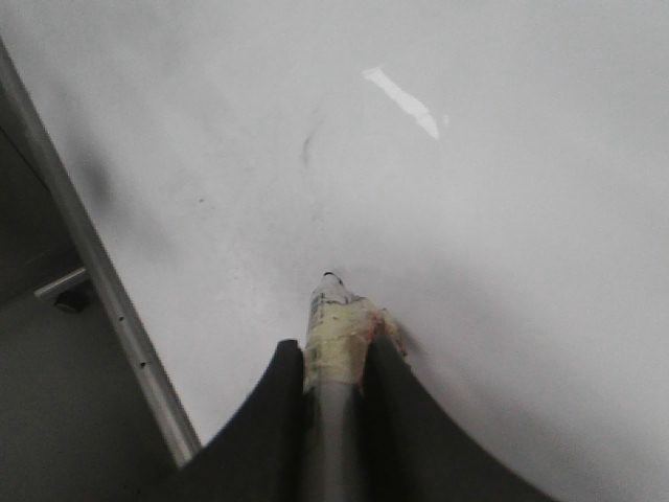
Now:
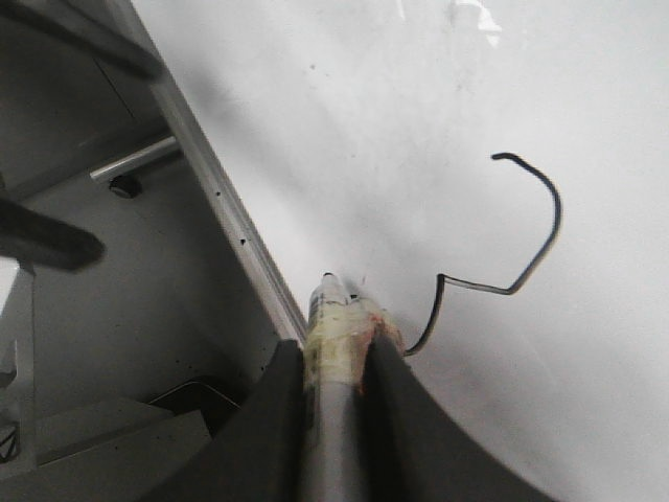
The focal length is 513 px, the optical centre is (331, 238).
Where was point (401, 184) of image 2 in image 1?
[275, 304]
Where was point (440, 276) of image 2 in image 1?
hidden
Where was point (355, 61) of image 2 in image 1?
[234, 196]
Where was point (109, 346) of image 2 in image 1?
[46, 477]
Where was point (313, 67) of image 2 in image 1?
[201, 201]
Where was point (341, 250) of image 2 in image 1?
[228, 368]
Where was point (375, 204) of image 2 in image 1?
[255, 322]
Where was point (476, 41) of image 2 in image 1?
[324, 181]
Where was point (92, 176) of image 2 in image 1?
[36, 294]
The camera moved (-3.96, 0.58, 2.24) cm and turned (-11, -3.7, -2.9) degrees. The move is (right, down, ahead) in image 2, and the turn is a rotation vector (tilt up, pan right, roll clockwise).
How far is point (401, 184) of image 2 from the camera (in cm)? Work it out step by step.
In image 1: (275, 304)
Lens distortion: small
Corrected for the turn = (275, 304) rotated by (11, 3.7, 2.9) degrees = (308, 203)
Parallax in x = 308 − 401 = -93 px
Pixels from centre = 308 − 331 = -23 px
Depth = (focal length × move right − pixels from centre × move ahead) / parallax = (513 × (-3.96) − (-23) × 2.24) / (-93) = (-2031.48 − (-51.52)) / (-93) = -1979.96 / (-93) = 21.3 cm
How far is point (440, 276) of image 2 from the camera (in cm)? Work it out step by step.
In image 1: hidden, so can't triangulate
Depth by eye ≈ 20.4 cm
